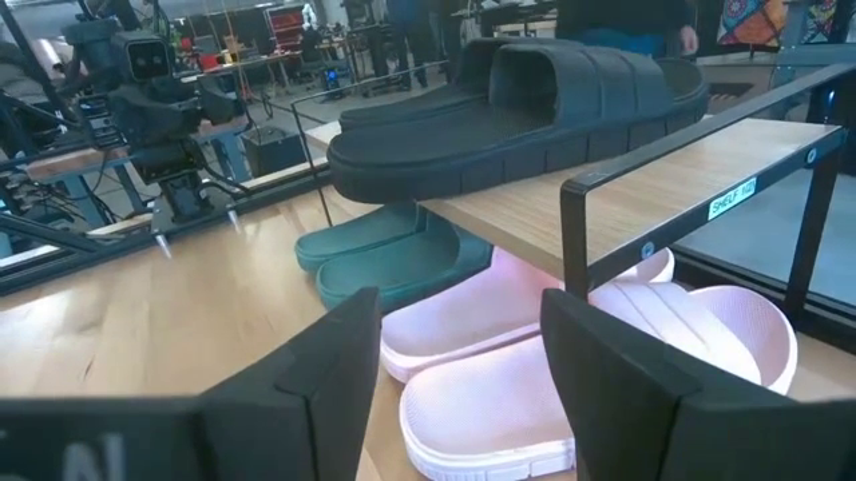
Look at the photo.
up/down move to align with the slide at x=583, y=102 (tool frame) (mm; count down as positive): -43
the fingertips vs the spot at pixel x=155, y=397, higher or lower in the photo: higher
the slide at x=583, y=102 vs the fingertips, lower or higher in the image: higher
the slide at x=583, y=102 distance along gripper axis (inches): 6.4
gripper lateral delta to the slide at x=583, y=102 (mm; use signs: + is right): 79
